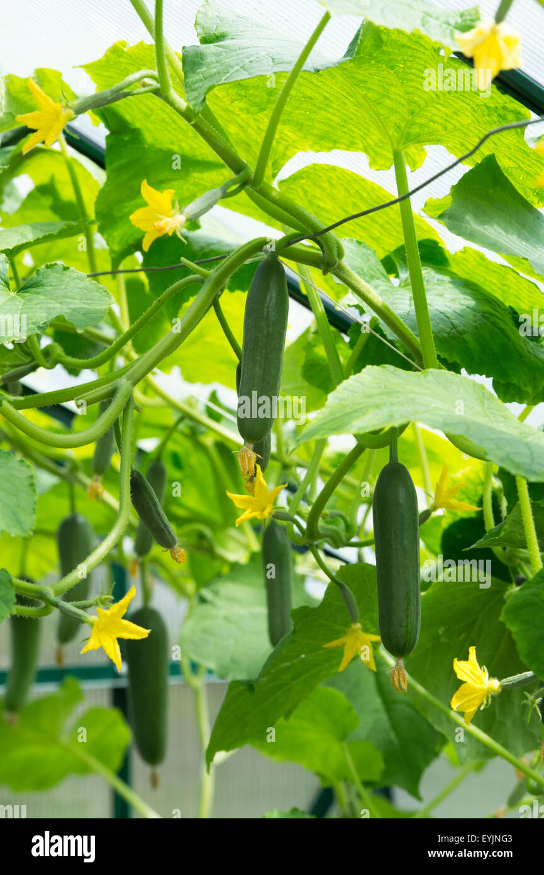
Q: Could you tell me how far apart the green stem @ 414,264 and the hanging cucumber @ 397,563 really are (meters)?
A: 0.246 m or so.
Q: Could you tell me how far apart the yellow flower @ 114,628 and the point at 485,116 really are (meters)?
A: 0.529 m or so.
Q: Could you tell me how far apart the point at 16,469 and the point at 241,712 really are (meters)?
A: 0.466 m or so.
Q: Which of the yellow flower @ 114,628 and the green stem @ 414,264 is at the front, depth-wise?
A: The yellow flower is nearer.
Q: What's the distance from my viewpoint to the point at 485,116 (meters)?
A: Close to 1.069 m.
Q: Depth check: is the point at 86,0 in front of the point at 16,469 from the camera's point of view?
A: No.
